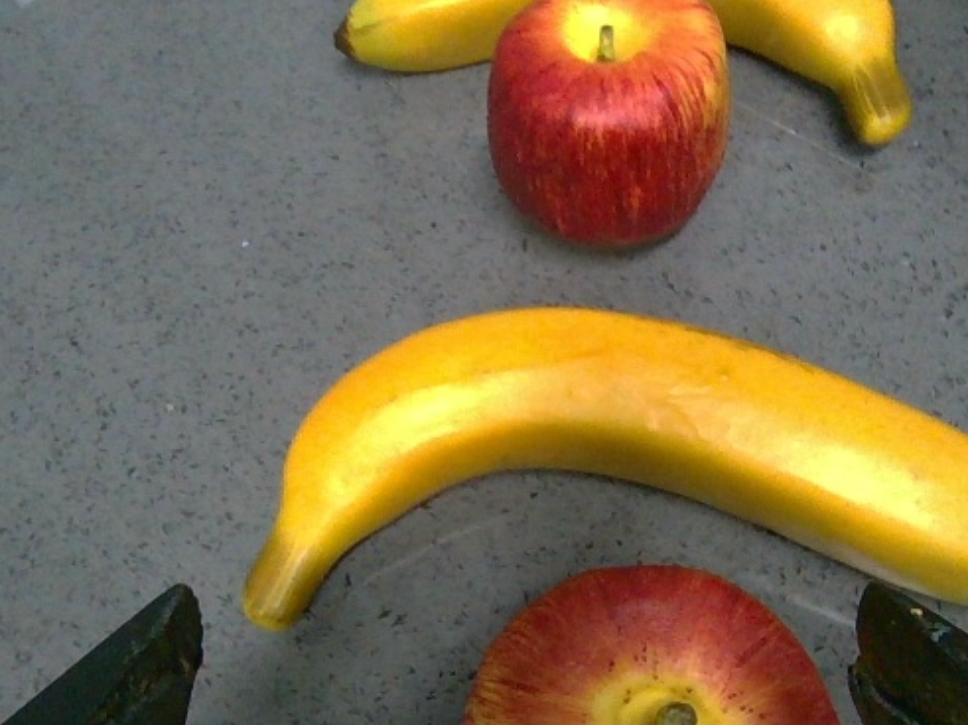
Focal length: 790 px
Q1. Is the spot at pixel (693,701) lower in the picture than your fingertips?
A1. yes

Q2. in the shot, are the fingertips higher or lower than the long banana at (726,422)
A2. lower

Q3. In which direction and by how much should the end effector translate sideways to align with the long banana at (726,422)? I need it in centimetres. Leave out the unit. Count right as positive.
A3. 5.5

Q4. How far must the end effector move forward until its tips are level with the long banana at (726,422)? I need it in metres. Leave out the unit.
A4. 0.076

